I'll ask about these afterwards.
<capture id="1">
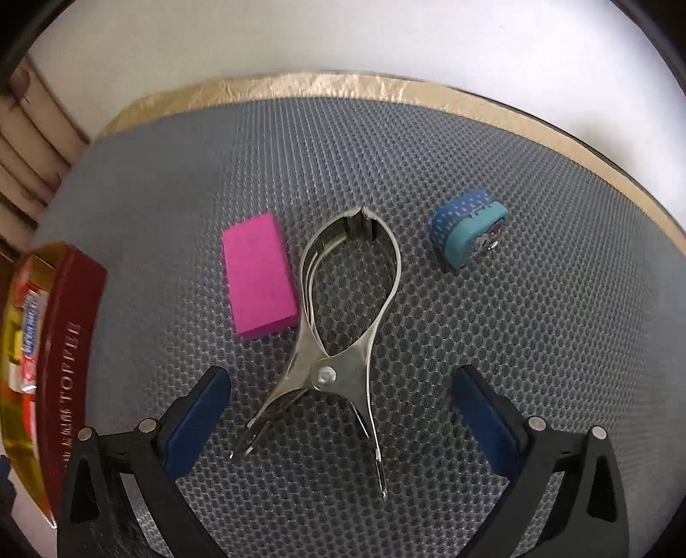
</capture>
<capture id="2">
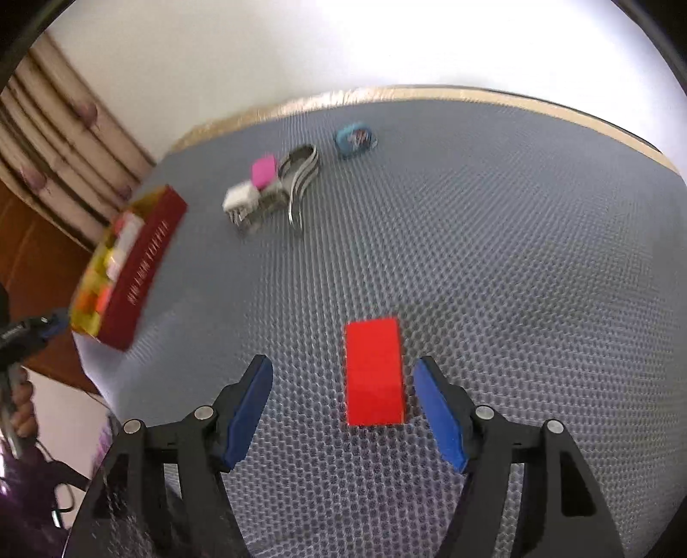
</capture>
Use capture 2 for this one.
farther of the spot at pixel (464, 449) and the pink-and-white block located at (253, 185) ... The pink-and-white block located at (253, 185).
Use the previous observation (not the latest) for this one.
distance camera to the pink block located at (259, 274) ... 15 cm.
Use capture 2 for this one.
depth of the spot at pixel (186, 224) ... 37 cm.
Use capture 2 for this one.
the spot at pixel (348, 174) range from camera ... 29 cm.
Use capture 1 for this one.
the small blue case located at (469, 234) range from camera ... 13 cm.
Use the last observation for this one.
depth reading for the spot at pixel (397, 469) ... 15 cm.
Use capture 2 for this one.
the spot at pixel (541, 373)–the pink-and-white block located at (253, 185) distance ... 35 cm.
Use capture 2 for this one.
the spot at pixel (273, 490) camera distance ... 17 cm.
